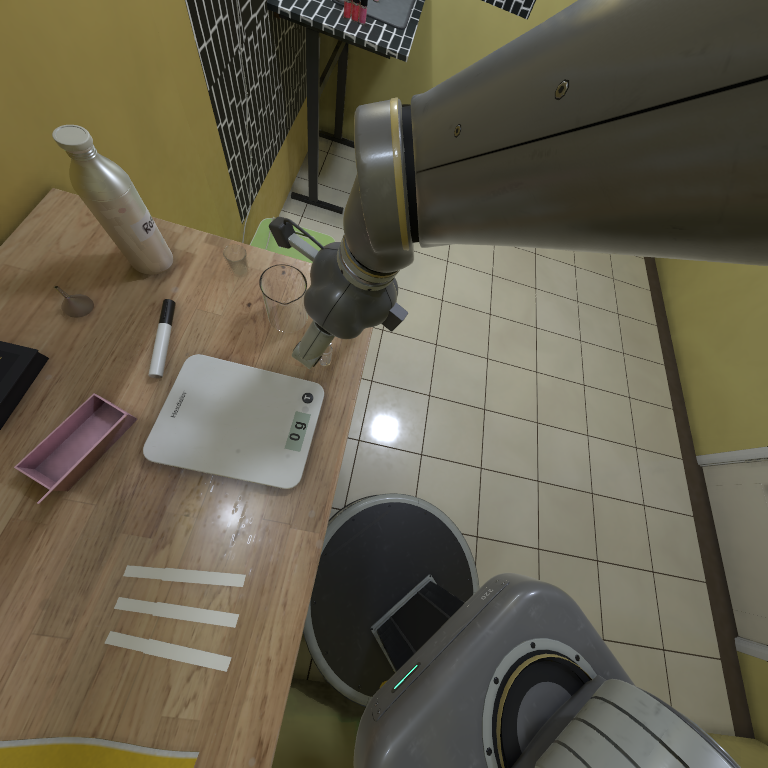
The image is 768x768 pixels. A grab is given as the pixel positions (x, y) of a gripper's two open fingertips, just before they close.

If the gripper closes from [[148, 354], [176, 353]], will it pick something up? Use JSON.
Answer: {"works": true}

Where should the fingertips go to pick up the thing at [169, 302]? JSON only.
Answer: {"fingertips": [[152, 339], [178, 340]]}

